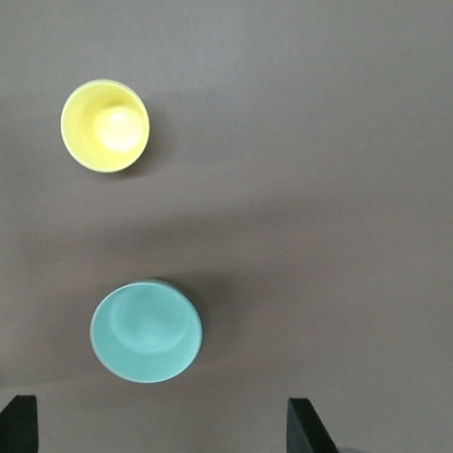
Prompt: Does hugging the left side of the frame give less or more clearance from the yellow cup than hugging the right side?
Response: less

Prompt: Would pushing the yellow cup toward the gripper mean moving it leftward in the camera's view?
Response: no

